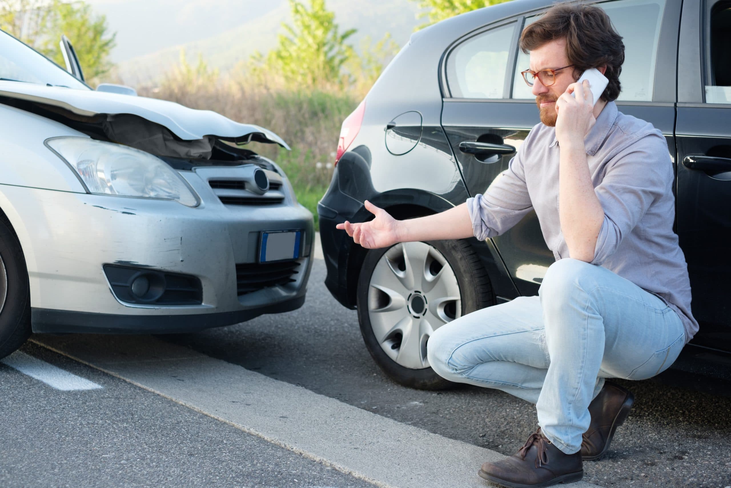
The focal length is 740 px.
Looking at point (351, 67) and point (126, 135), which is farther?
point (351, 67)

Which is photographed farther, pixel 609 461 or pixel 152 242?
pixel 152 242

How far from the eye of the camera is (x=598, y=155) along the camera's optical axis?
2104mm

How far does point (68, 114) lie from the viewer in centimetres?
304

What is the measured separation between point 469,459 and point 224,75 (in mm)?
15653

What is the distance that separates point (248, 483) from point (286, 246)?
145 cm

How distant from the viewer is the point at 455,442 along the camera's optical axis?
244cm

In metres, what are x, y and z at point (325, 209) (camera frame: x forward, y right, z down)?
(3.35, -0.18, -0.16)

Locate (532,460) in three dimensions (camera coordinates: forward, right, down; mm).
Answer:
(2047, 463, 601)

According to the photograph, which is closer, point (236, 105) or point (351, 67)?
point (236, 105)

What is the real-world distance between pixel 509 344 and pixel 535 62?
2.72 feet

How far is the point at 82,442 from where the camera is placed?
229cm

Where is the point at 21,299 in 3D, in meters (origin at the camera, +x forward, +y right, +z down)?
(2.92, -1.36, 0.22)

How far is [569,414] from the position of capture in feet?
6.54

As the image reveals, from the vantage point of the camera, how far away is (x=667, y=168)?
2027 millimetres

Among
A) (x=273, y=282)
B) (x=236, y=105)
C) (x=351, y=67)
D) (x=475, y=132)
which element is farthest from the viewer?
(x=351, y=67)

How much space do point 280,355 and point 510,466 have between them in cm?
180

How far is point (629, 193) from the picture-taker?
6.42 ft

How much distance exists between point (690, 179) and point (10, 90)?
2.55m

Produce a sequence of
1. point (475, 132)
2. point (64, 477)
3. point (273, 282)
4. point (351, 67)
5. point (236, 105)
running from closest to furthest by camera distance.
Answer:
point (64, 477)
point (475, 132)
point (273, 282)
point (236, 105)
point (351, 67)

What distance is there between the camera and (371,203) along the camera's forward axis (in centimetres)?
271

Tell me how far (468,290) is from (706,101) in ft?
3.48

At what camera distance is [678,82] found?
2428 mm
